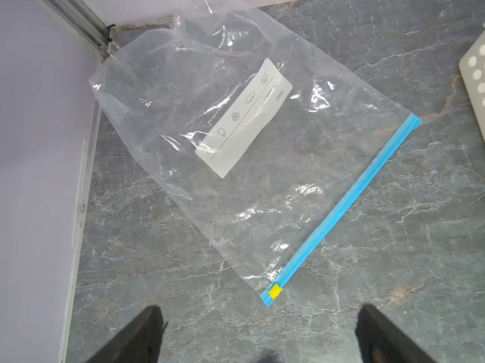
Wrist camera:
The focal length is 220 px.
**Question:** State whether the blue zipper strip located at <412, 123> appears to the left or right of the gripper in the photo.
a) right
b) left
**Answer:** a)

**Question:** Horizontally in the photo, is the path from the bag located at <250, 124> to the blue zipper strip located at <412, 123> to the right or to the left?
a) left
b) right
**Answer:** b)

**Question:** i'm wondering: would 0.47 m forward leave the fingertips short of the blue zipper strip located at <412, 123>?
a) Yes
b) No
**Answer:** b)

